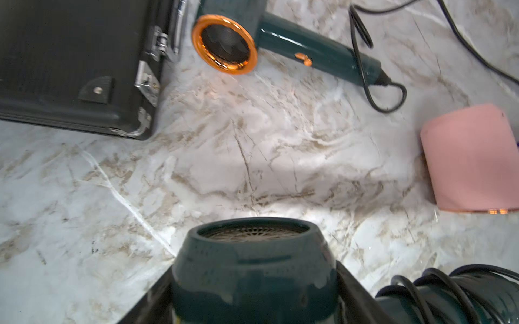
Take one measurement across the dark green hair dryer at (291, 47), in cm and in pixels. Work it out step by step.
Physical size ≈ 23.4 cm
Edges: (194, 23), (382, 70)
Size in pixels = sqrt((382 - 194)^2 + (70 - 23)^2) = 194 px
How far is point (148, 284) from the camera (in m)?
0.207
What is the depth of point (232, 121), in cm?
23.8
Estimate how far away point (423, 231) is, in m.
0.251
